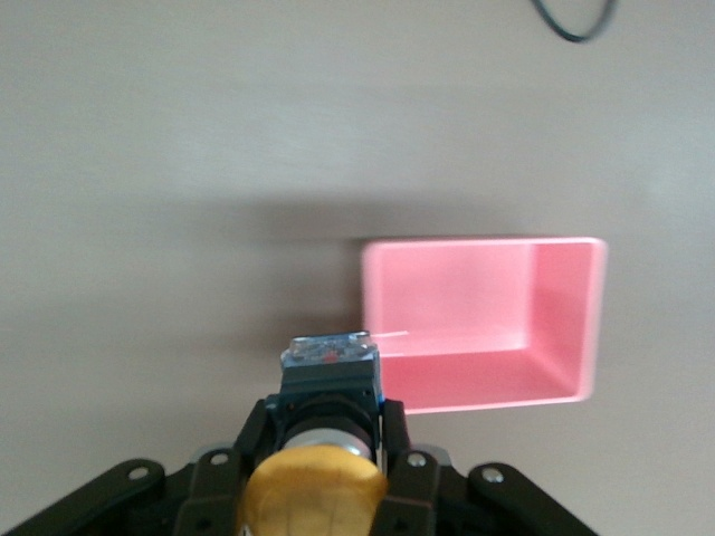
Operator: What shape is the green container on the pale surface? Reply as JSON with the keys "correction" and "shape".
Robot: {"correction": "The container is pink, not green.", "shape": "rectangular"}
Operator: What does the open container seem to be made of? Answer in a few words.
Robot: Smooth, shiny plastic.
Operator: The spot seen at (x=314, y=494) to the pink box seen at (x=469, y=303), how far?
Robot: around 10.1 in
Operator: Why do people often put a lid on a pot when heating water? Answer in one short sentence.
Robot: A lid keeps heat in, so the water boils faster.
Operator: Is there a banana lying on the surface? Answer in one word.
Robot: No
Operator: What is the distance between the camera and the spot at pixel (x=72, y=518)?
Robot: around 3.7 in
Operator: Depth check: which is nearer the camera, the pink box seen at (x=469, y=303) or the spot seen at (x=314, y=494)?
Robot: the spot seen at (x=314, y=494)
